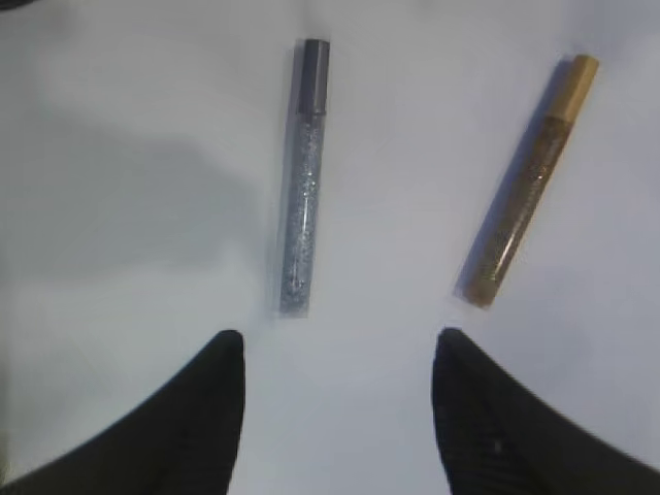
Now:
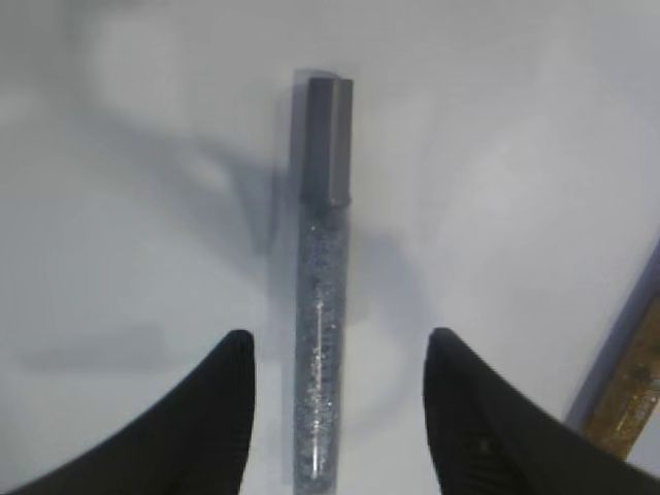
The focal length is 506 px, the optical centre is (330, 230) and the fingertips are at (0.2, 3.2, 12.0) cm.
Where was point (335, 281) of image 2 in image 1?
[315, 156]
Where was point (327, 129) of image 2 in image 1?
[315, 67]
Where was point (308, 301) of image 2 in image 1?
[299, 169]
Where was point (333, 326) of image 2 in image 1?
[313, 183]
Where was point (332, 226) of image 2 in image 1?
[315, 126]
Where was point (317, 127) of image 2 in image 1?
[309, 66]
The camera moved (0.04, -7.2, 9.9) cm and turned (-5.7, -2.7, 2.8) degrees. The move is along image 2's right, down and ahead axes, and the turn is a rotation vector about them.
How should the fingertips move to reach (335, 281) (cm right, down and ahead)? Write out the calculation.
Match in image 1: (315, 156)
Lens distortion: small
Without the rotation = (315, 156) rotated by (5.7, 2.7, -2.8) degrees = (334, 104)
Disparity in y = 104 - 281 = -177 px
Pixels from centre = 104 - 230 = -126 px
Depth = (focal length * move down - pixels from centre * move ahead) / disparity = (506 * (-7.2) - (-126) * 9.9) / (-177) = (-3643.2 - (-1247.4)) / (-177) = -2395.8 / (-177) = 13.5 cm
Right of the camera = (x - centre x) * depth / focal length = (335 - 330) * 13.5 / 506 = 0.1 cm
Down from the camera = (y - centre y) * depth / focal length = (281 - 230) * 13.5 / 506 = 1.4 cm
Offset = (right, down, depth) - fingertips = (0.1, 1.4, 13.5) - (0.2, 3.2, 12.0) = (-0.1, -1.8, 1.5) cm
Between the fingers? no
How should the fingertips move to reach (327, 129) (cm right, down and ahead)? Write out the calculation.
Match in image 1: (315, 67)
Lens distortion: small
Without the rotation = (315, 67) rotated by (5.7, 2.7, -2.8) degrees = (329, 10)
Disparity in y = 10 - 129 = -119 px
Pixels from centre = 10 - 230 = -220 px
Depth = (focal length * move down - pixels from centre * move ahead) / disparity = (506 * (-7.2) - (-220) * 9.9) / (-119) = (-3643.2 - (-2178)) / (-119) = -1465.2 / (-119) = 12.3 cm
Right of the camera = (x - centre x) * depth / focal length = (327 - 330) * 12.3 / 506 = -0.1 cm
Down from the camera = (y - centre y) * depth / focal length = (129 - 230) * 12.3 / 506 = -2.5 cm
Offset = (right, down, depth) - fingertips = (-0.1, -2.5, 12.3) - (0.2, 3.2, 12.0) = (-0.3, -5.7, 0.3) cm
Between the fingers? no
